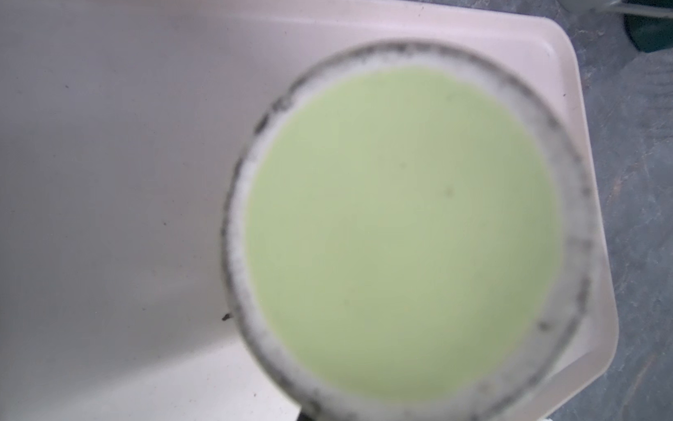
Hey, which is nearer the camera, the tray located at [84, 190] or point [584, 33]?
The tray located at [84, 190], by the look of it.
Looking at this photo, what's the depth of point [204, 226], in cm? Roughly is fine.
Roughly 13 centimeters from the viewpoint.
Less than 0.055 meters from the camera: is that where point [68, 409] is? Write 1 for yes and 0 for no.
0
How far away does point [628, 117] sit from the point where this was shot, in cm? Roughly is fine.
The camera is 27 centimeters from point [628, 117].
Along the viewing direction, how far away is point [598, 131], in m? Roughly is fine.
I'd say 0.26 meters.
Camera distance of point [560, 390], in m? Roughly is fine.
Roughly 0.20 meters from the viewpoint.
